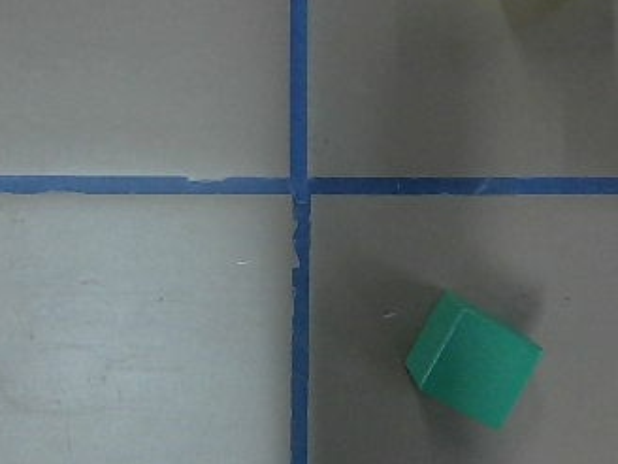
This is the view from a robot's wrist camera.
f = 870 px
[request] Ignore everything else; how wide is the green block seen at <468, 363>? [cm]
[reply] 6.0 cm
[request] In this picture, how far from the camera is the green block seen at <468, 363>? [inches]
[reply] 17.8 in
